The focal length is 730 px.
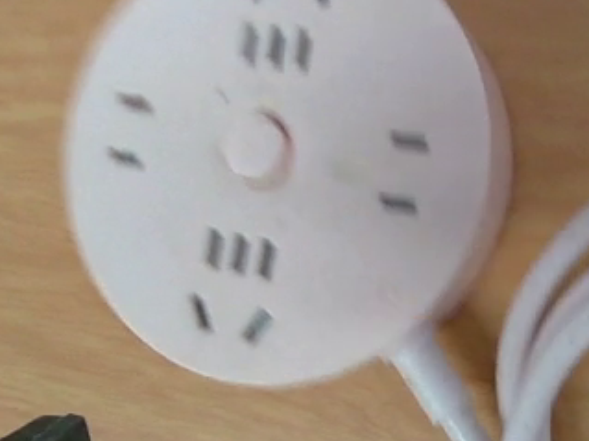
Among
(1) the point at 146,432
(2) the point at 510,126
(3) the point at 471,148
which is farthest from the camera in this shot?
(1) the point at 146,432

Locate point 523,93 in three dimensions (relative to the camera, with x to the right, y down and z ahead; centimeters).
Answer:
(5.3, -3.0, 16.3)

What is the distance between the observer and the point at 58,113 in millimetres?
217

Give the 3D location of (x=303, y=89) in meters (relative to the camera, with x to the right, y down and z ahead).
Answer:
(0.002, -0.028, 0.154)

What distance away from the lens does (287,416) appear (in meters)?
0.185

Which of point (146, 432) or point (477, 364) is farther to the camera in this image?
point (146, 432)

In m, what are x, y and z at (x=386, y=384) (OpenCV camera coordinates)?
(0.022, 0.039, 0.175)

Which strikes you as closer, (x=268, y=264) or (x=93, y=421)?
(x=268, y=264)

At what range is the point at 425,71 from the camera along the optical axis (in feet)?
0.472

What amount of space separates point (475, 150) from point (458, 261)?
22mm

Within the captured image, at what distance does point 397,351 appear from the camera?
15.4 centimetres

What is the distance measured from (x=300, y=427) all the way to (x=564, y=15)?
118 millimetres

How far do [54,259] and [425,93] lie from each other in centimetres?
12.3

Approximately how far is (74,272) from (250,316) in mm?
76

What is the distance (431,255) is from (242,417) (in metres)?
0.076

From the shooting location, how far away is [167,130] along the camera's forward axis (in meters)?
0.167

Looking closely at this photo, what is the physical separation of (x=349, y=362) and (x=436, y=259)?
28mm

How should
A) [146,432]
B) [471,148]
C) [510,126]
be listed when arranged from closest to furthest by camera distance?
[471,148] < [510,126] < [146,432]

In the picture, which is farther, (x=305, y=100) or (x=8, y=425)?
(x=8, y=425)

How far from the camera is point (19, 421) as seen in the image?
0.219 m

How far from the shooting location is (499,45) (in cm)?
16.6

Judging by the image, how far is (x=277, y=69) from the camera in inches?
6.17

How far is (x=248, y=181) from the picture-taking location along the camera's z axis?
158mm
